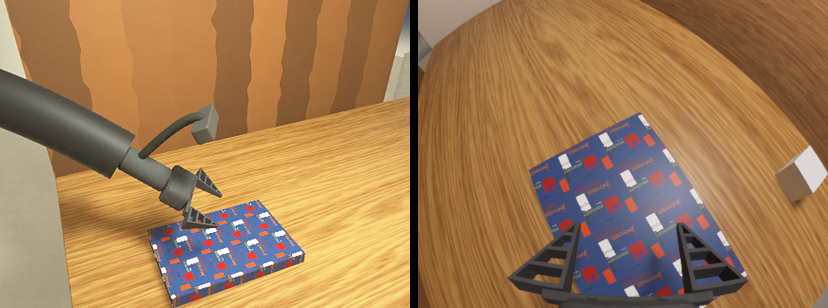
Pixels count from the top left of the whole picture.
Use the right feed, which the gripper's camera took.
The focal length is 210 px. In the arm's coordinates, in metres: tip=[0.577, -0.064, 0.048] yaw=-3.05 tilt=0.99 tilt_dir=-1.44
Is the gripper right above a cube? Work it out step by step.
Cube: at (802, 175)
Spot straight below the gripper: (632, 231)
Gap right in the picture ≈ 0.205 m
Gap up in the picture ≈ 0.044 m
Picture right, in the arm's axes = (cos(yaw), sin(yaw)) = (cos(-3.05), sin(-3.05)) = (-0.996, -0.091)
Picture up, in the arm's axes = (-sin(yaw), cos(yaw)) = (0.091, -0.996)
Move = gap right · picture right + gap up · picture up = 0.205 · (-0.996, -0.091) + 0.044 · (0.091, -0.996) = (-0.200, -0.062) m
Goal = tip + move = (0.577, -0.064) + (-0.200, -0.062) = (0.377, -0.126) m
Distance to move = √((-0.200)² + (-0.062)²) = 0.209 m
Lined up (within 0.02 m)? 0.209 ≥ 0.02, so no
